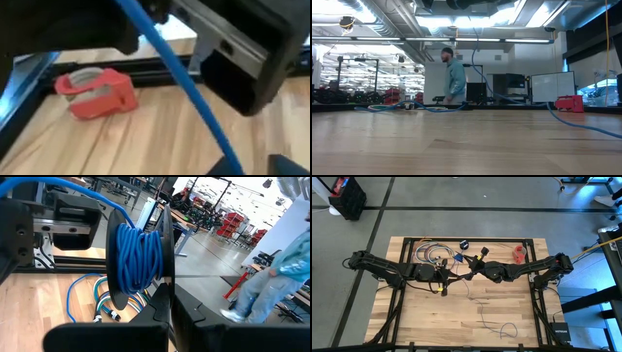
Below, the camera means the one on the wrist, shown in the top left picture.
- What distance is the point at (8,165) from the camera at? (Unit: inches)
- Roughly 23.1in
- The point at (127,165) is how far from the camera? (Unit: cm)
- Roughly 52.2cm
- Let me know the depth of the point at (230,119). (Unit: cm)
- Roughly 55.0cm
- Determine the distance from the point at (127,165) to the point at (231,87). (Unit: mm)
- Roughly 402mm
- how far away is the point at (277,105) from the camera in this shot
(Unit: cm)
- Roughly 55.1cm
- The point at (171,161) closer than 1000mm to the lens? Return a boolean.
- True
